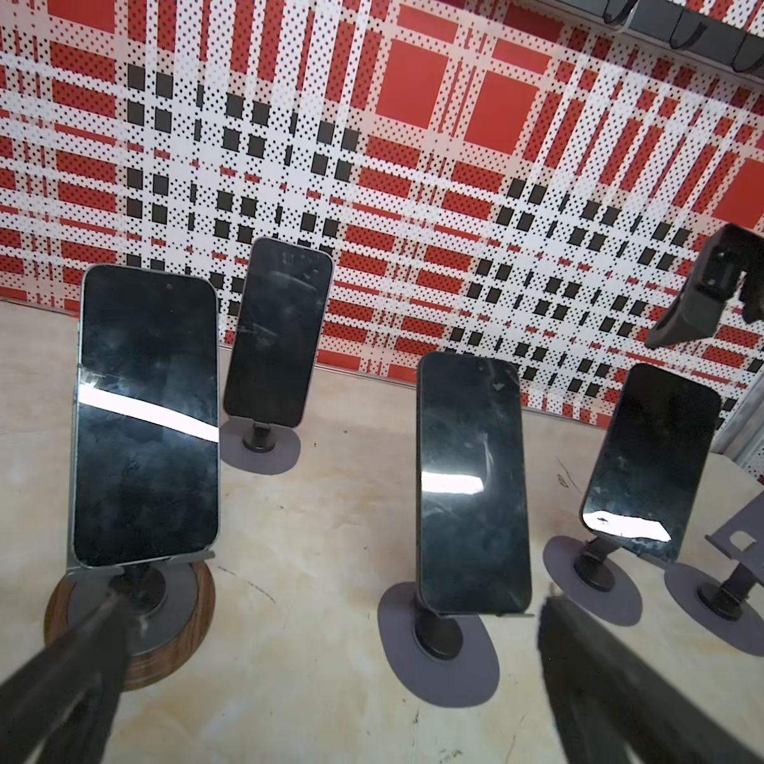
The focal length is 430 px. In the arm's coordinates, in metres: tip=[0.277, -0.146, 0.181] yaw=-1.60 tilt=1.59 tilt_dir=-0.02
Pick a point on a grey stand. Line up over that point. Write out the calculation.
Grey stand: pixel (421, 638)
Where the gripper would land: below the picture
Offset right in the picture ≈ 0.104 m
Offset up in the picture ≈ 0.127 m
Picture right, in the arm's axes = (cos(yaw), sin(yaw)) = (cos(-1.60), sin(-1.60)) = (-0.029, -1.000)
Picture up, in the arm's axes = (-sin(yaw), cos(yaw)) = (1.000, -0.029)
Move = offset right × picture right + offset up × picture up = 0.104 × (-0.029, -1.000) + 0.127 × (1.000, -0.029) = (0.124, -0.108) m
Goal = tip + move = (0.277, -0.146) + (0.124, -0.108) = (0.401, -0.254) m
Distance to move = √(0.124² + (-0.108)²) = 0.164 m
Lined up before moving (within 0.02 m)? 0.164 ≥ 0.02, so no
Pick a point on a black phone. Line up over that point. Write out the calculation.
Black phone: pixel (637, 505)
Where the gripper would land: below the picture
Offset right in the picture ≈ 0.274 m
Offset up in the picture ≈ 0.204 m
Picture right, in the arm's axes = (cos(yaw), sin(yaw)) = (cos(-1.60), sin(-1.60)) = (-0.029, -1.000)
Picture up, in the arm's axes = (-sin(yaw), cos(yaw)) = (1.000, -0.029)
Move = offset right × picture right + offset up × picture up = 0.274 × (-0.029, -1.000) + 0.204 × (1.000, -0.029) = (0.196, -0.280) m
Goal = tip + move = (0.277, -0.146) + (0.196, -0.280) = (0.473, -0.426) m
Distance to move = √(0.196² + (-0.280)²) = 0.342 m
Lined up before moving (within 0.02 m)? 0.342 ≥ 0.02, so no
